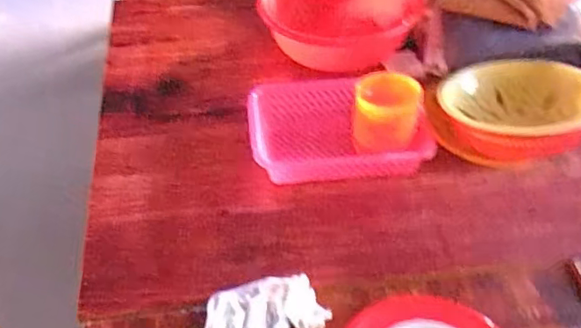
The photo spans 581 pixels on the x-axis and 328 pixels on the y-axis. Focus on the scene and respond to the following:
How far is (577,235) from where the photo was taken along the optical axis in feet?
3.04

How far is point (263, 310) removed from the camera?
2.656 ft

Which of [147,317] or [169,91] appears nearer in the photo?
[147,317]

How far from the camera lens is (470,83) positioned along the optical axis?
3.570ft

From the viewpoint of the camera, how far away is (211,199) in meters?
0.98

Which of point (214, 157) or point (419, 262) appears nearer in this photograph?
point (419, 262)

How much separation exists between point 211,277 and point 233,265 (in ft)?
0.14

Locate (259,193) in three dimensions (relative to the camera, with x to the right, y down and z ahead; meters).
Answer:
(-0.056, 0.051, 0.984)

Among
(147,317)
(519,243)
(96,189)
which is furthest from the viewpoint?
(96,189)

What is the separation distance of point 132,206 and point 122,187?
46mm

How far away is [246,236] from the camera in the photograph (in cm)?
92.5

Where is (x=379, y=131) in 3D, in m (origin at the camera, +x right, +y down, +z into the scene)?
(0.150, -0.055, 0.965)

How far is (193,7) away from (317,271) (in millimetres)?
831

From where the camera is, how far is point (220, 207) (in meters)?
0.97

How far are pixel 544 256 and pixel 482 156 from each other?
7.60 inches

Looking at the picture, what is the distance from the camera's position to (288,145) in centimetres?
102.1

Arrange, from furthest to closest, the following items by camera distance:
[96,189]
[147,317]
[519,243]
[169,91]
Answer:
[169,91]
[96,189]
[519,243]
[147,317]

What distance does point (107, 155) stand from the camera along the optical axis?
103.9 centimetres

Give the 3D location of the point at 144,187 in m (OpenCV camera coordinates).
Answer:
(-0.266, 0.043, 0.997)

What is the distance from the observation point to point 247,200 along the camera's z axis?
974mm

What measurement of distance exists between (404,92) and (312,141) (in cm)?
18.6

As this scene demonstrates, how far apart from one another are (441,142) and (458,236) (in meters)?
0.18

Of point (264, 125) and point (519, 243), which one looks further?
point (264, 125)
